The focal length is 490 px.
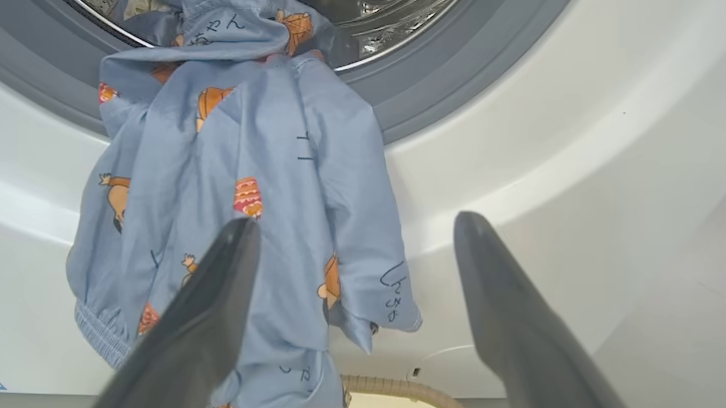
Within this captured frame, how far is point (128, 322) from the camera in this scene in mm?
265

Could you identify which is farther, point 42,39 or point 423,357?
point 423,357

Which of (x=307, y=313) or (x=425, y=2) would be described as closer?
(x=307, y=313)

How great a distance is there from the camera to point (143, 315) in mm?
261

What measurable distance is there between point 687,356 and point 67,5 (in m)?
0.679

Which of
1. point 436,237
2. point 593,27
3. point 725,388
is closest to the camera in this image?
point 593,27

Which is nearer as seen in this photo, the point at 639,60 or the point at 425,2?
the point at 639,60

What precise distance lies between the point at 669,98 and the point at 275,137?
0.657 ft

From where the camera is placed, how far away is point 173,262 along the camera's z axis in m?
0.250

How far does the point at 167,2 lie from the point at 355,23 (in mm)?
248

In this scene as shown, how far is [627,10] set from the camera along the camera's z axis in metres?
0.219

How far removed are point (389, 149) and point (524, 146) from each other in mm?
77

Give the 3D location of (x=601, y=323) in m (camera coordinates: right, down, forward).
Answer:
(0.191, 0.096, 0.404)

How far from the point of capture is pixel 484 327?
0.085 meters

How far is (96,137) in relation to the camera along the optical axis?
263mm

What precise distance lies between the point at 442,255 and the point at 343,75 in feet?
0.427

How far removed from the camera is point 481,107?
10.19 inches

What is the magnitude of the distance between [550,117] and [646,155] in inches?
2.23

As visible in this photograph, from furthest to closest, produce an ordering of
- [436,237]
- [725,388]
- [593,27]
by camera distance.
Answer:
[725,388]
[436,237]
[593,27]

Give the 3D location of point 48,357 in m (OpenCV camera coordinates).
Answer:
(-0.249, 0.121, 0.400)

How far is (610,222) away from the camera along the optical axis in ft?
0.996

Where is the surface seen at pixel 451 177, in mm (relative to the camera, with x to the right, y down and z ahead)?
(53, -15, 293)

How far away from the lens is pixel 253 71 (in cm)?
27.3
